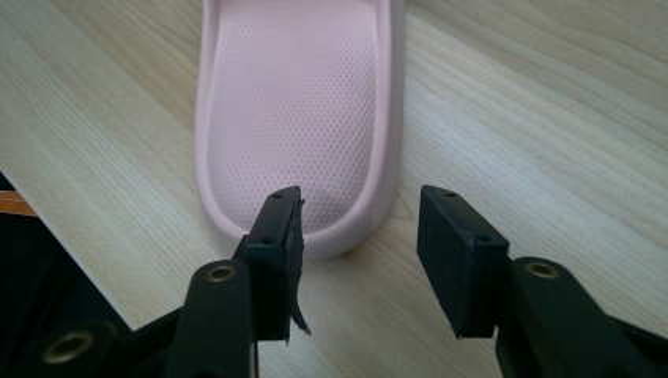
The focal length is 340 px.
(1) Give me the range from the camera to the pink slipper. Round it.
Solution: about 0.13m
